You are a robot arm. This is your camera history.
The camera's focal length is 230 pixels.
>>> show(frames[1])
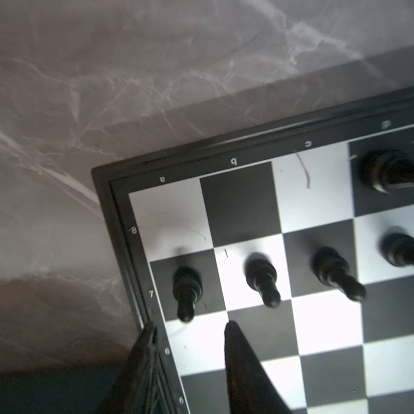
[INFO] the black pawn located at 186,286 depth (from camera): 12.1 centimetres
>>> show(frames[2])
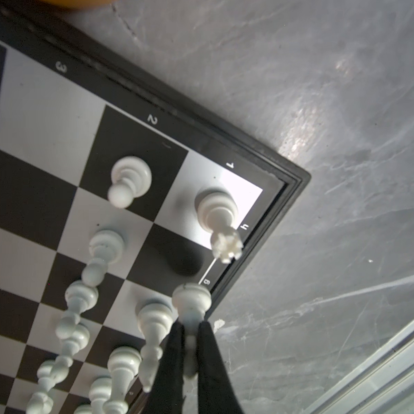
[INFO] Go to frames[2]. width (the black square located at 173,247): 3.4 centimetres
